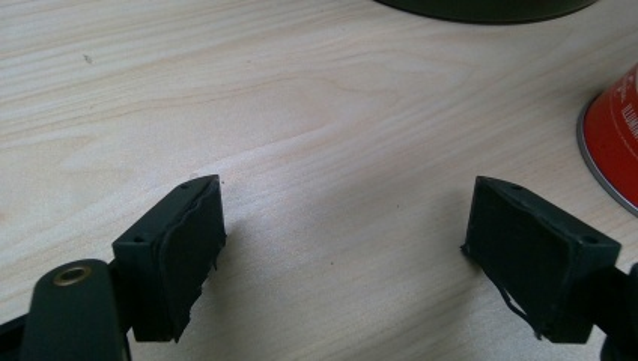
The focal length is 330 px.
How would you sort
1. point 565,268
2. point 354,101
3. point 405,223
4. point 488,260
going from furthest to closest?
point 354,101 → point 405,223 → point 488,260 → point 565,268

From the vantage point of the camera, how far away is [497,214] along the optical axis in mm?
80

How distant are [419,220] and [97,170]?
0.11 m

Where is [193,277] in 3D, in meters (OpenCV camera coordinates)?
(-0.027, 0.021, 0.070)

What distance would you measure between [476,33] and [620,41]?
0.07 meters

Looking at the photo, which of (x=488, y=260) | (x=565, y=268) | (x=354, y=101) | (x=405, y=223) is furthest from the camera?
(x=354, y=101)

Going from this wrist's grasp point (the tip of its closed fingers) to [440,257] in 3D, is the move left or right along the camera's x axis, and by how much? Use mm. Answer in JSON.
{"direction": "right", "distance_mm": 28}

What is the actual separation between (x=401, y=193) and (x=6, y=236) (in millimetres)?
129

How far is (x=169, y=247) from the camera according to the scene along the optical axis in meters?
0.06

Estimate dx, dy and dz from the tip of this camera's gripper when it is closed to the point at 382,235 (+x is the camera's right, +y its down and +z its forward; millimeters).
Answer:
(11, 10, -9)

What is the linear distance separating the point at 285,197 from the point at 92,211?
2.54 inches

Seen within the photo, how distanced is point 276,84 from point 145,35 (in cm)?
7.2

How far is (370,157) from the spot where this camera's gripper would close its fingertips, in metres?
0.02

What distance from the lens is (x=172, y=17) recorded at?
15.9 cm

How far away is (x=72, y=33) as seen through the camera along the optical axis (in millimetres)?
153

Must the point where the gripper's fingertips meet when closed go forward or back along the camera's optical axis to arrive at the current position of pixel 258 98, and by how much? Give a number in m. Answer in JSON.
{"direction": "forward", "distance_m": 0.019}

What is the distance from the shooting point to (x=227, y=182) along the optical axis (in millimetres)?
114

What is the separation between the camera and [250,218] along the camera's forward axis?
0.11 meters

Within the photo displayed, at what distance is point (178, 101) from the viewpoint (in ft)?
0.43

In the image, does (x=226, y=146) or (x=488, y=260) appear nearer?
(x=488, y=260)

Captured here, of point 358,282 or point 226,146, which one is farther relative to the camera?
point 226,146

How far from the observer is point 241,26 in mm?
156

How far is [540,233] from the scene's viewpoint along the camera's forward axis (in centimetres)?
6.8

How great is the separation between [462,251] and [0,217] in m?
0.15

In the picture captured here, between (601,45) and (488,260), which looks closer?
(488,260)

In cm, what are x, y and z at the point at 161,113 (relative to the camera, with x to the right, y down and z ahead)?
(-6.3, -2.7, 12.9)

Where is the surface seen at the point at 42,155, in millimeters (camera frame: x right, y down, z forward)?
(-102, -9, 119)
